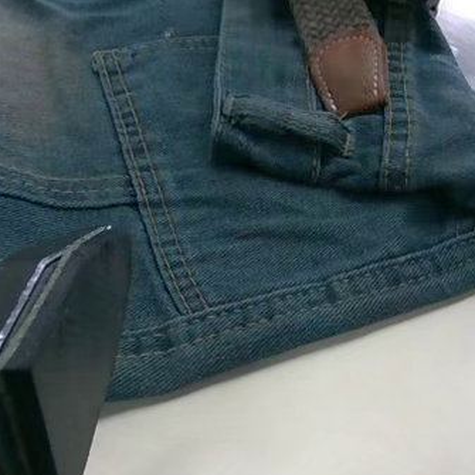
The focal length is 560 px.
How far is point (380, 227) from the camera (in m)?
0.19
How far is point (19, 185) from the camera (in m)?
0.19
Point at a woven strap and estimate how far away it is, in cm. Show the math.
Location: (338, 30)
Opposite edges: (307, 51), (376, 30)
Apparent size = sqrt((376 - 307)^2 + (51 - 30)^2) = 72 px
Physical size ≈ 3.1 cm
Depth = focal length * physical size / apparent size = 560 * 3.1 / 72 = 24.1 cm
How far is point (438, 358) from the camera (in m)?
0.17
